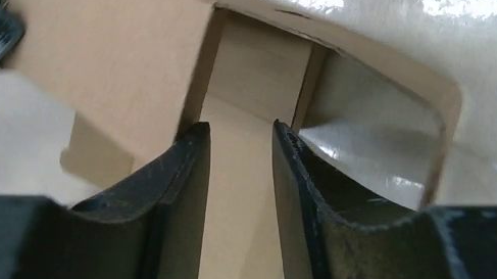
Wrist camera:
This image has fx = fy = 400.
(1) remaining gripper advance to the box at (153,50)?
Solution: 0.9 cm
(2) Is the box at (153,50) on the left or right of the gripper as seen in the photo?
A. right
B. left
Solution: B
